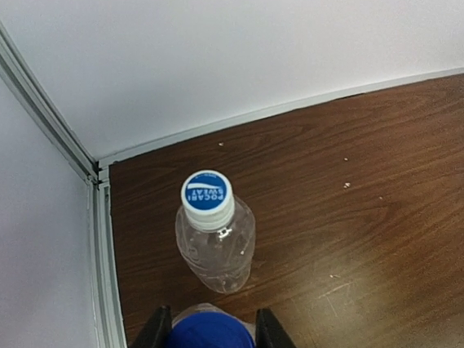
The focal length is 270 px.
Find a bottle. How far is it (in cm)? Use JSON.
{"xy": [214, 221], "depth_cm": 16.0}
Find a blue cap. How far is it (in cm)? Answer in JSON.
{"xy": [207, 338], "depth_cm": 7.5}
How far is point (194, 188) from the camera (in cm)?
16.0
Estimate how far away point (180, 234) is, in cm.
19.3
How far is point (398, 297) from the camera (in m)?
0.273
